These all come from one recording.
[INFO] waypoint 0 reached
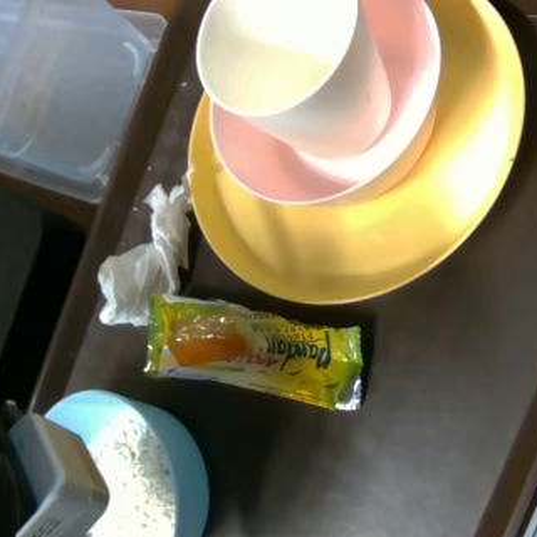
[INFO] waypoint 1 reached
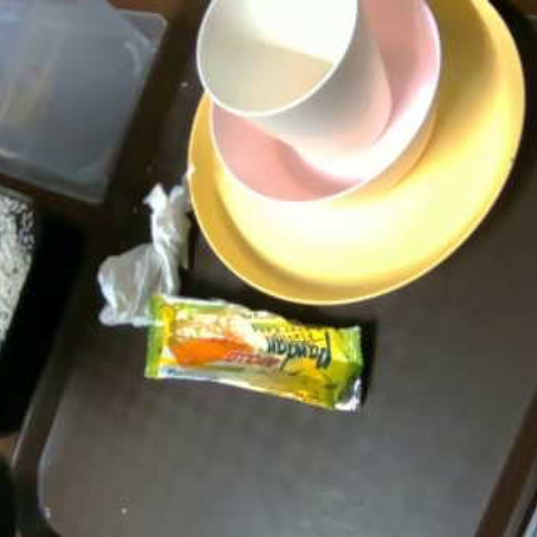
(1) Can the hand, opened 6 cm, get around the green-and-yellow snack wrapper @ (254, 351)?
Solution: Yes
